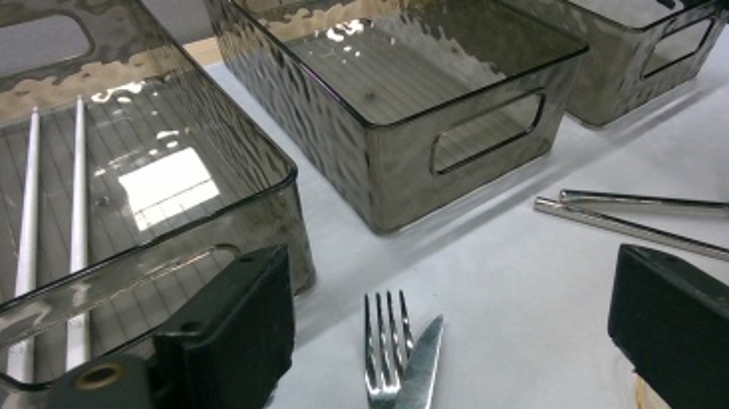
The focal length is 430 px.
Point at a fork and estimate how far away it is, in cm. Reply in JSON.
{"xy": [388, 346], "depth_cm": 20.3}
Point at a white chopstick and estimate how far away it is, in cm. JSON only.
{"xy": [78, 352], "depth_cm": 19.1}
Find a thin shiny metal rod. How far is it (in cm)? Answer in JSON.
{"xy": [547, 205], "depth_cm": 26.6}
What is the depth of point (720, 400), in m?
0.069
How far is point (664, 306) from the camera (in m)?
0.080
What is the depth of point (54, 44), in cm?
29.9
